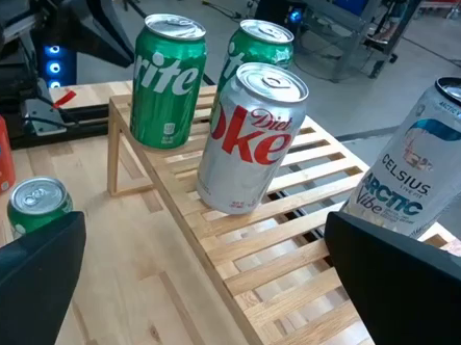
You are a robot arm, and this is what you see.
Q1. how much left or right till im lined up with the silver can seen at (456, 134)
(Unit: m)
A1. right: 0.148 m

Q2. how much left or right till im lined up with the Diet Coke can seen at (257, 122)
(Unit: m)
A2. right: 0.041 m

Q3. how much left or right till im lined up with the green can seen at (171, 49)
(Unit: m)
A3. left: 0.020 m

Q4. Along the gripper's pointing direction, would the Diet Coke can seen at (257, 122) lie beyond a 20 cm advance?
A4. no

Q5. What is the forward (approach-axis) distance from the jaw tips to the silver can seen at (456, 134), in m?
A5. around 0.093 m

